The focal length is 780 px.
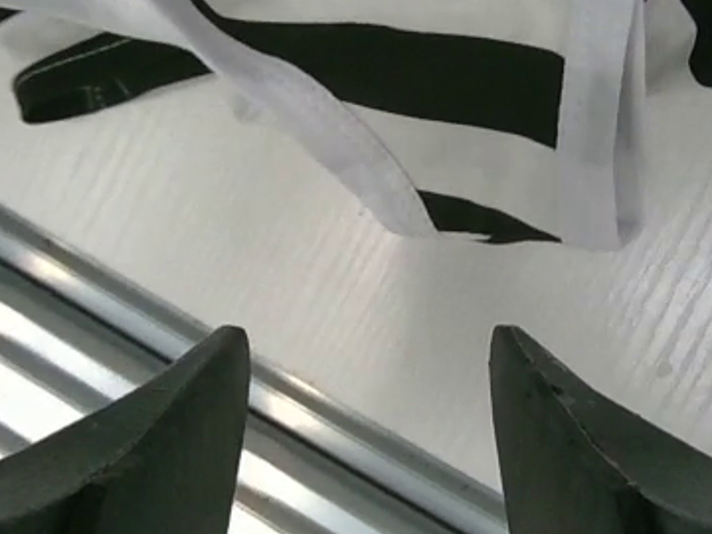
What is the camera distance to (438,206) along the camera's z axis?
18.1 cm

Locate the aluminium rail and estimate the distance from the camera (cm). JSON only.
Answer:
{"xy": [52, 331], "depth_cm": 26.6}

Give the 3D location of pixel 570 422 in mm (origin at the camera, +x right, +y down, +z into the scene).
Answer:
(27, 20, 97)

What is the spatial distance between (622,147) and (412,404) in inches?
4.36

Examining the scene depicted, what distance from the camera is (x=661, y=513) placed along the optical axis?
0.066 m

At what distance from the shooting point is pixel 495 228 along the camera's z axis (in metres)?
0.181

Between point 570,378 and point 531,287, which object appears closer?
point 570,378

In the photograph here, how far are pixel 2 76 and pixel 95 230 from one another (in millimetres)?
59

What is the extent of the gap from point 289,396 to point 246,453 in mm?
25

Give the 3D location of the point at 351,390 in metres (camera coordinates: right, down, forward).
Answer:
(-0.001, 0.038, 0.244)

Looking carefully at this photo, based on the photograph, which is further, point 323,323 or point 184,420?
point 323,323

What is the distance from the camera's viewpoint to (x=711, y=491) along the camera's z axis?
0.248 feet

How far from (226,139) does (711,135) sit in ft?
0.464

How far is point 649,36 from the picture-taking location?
0.180 m

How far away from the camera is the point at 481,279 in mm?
229

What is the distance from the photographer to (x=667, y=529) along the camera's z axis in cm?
6.1

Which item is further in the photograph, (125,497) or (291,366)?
(291,366)

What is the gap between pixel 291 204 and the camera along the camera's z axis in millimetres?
239
